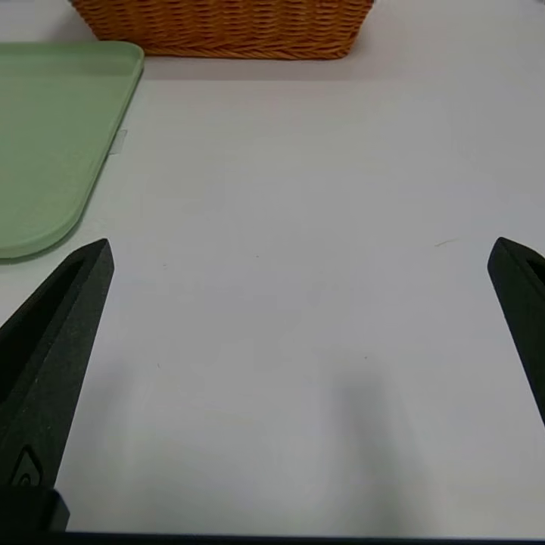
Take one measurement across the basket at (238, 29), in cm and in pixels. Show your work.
True span ≈ 22.6 cm
Edge pixels: (92, 29), (359, 29)
Span in pixels = 359 - 92 = 267 px
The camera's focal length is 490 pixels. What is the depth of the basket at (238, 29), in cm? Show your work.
Distance from the camera = focal length × true span / span in pixels = 490 × 22.6 / 267 = 41.5 cm
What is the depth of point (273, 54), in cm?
42.6
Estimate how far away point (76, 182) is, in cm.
30.0
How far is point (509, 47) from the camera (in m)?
0.451
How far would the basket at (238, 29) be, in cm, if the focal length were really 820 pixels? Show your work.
Distance from the camera = focal length × true span / span in pixels = 820 × 22.6 / 267 = 69.4 cm
